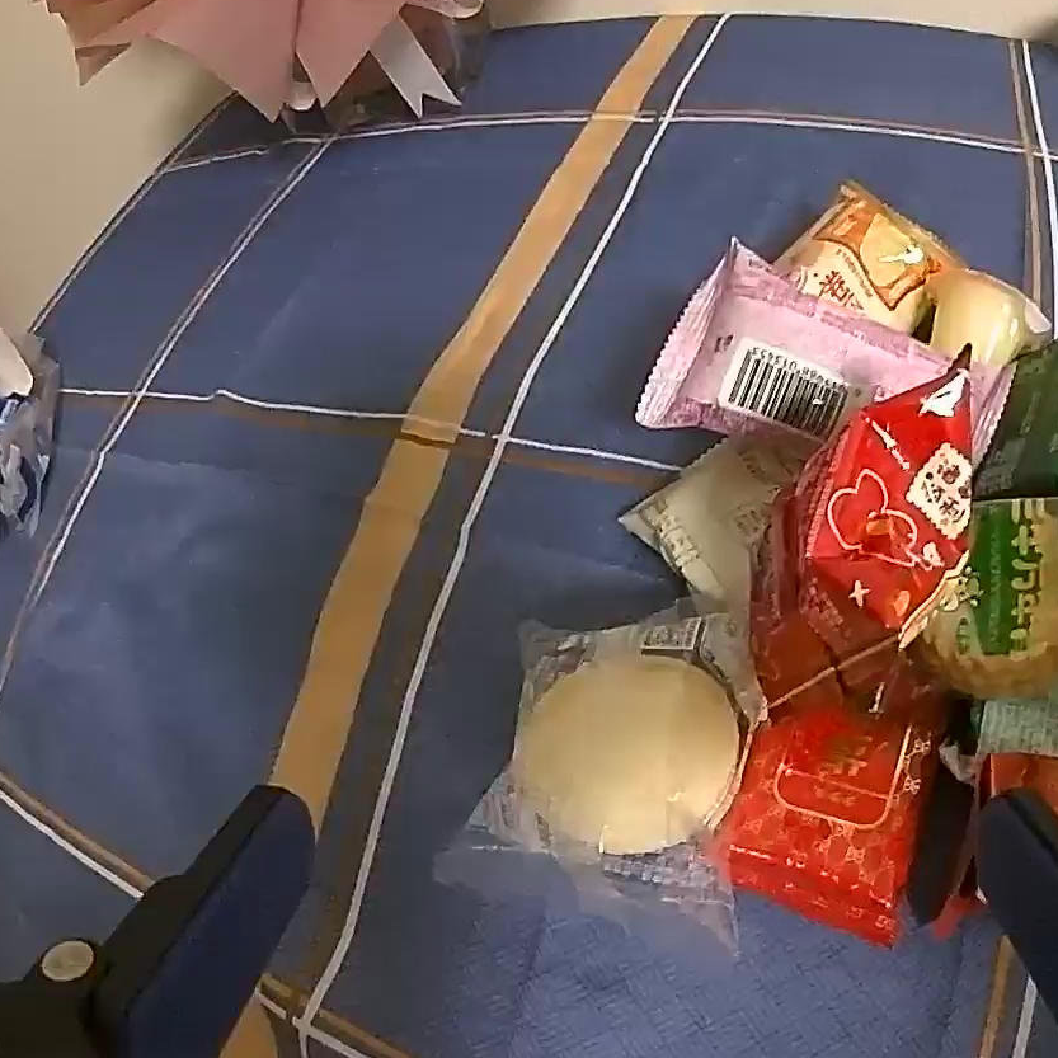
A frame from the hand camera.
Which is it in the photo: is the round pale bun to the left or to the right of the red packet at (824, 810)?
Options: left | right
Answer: left
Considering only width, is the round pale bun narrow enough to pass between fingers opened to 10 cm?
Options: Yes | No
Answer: Yes
